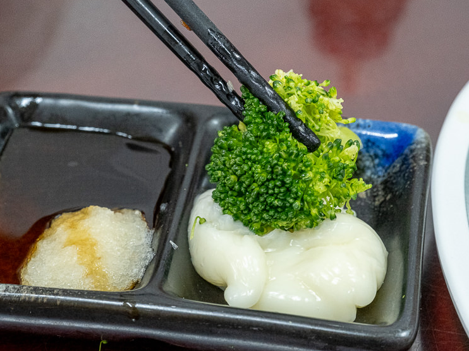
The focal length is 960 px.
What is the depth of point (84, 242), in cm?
26.5
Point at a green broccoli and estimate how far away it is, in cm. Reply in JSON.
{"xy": [284, 162], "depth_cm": 25.1}
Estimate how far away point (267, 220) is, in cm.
25.2
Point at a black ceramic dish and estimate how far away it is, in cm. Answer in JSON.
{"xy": [171, 264], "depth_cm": 25.2}
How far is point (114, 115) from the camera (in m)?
0.30
